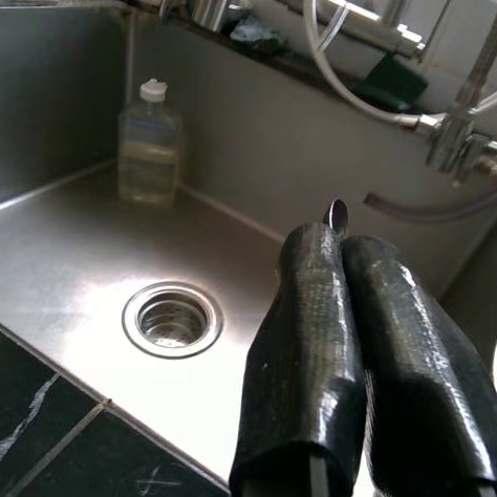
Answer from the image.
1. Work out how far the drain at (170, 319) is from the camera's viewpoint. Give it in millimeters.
473 mm
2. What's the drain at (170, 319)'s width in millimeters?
103 mm
